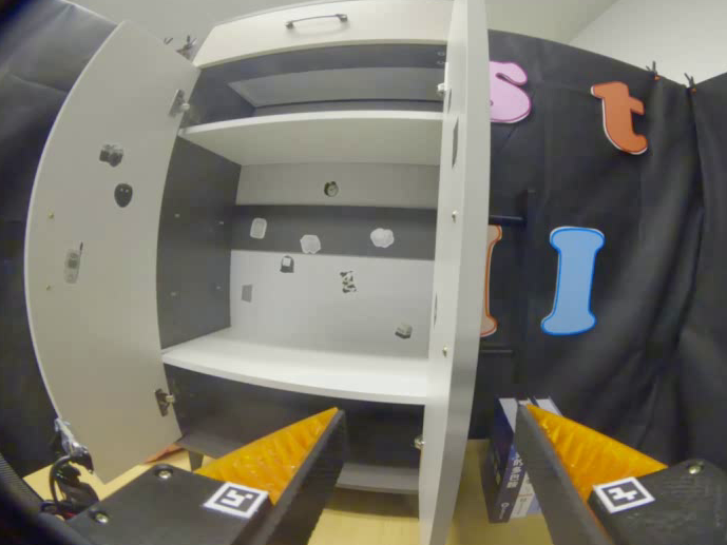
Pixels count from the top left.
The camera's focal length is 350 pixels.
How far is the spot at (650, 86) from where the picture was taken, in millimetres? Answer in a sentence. The camera sees the spot at (650, 86) at a depth of 542 millimetres.
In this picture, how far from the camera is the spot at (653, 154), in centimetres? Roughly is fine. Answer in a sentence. The depth of the spot at (653, 154) is 56 centimetres.
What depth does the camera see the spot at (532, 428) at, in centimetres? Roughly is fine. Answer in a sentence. The spot at (532, 428) lies at roughly 11 centimetres from the camera.
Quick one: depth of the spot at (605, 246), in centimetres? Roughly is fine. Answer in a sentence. Relative to the camera, the spot at (605, 246) sits at a depth of 63 centimetres.
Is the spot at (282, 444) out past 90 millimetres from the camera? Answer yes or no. yes
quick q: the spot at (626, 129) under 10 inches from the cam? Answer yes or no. no
